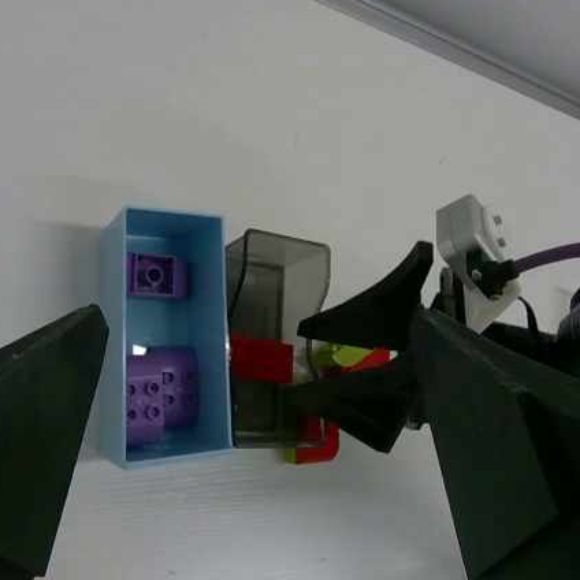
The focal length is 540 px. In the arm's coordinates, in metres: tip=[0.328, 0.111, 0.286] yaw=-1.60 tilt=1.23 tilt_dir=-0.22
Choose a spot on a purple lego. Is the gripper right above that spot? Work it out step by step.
Purple lego: pixel (155, 275)
Spot straight below the gripper: (80, 383)
Error right in the image ≈ 0.044 m
Error up in the image ≈ 0.080 m
Image right, in the arm's axes = (cos(yaw), sin(yaw)) = (cos(-1.60), sin(-1.60)) = (-0.029, -1.000)
Image up, in the arm's axes = (-sin(yaw), cos(yaw)) = (1.000, -0.029)
Move = error right × image right + error up × image up = 0.044 × (-0.029, -1.000) + 0.080 × (1.000, -0.029) = (0.079, -0.046) m
Goal = tip + move = (0.328, 0.111) + (0.079, -0.046) = (0.407, 0.065) m
Distance to move = √(0.079² + (-0.046)²) = 0.091 m
Lined up (within 0.02 m)? 0.091 ≥ 0.02, so no
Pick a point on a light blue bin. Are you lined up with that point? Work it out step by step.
Light blue bin: pixel (190, 320)
Spot straight below the gripper: (80, 383)
Error right in the image ≈ 0.075 m
Error up in the image ≈ 0.049 m
Image right, in the arm's axes = (cos(yaw), sin(yaw)) = (cos(-1.60), sin(-1.60)) = (-0.029, -1.000)
Image up, in the arm's axes = (-sin(yaw), cos(yaw)) = (1.000, -0.029)
Move = error right × image right + error up × image up = 0.075 × (-0.029, -1.000) + 0.049 × (1.000, -0.029) = (0.047, -0.076) m
Goal = tip + move = (0.328, 0.111) + (0.047, -0.076) = (0.375, 0.035) m
Distance to move = √(0.047² + (-0.076)²) = 0.089 m
Lined up (within 0.02 m)? 0.089 ≥ 0.02, so no
